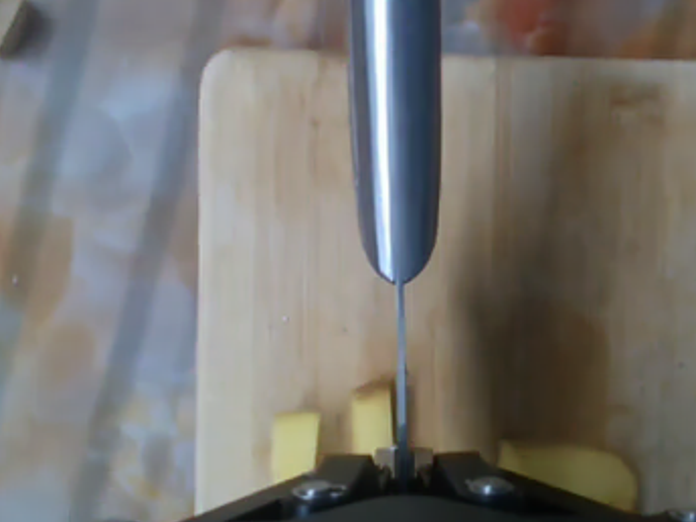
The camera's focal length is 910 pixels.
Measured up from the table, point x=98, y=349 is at 0 in.
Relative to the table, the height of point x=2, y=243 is 0 in.
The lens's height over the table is 13 in.
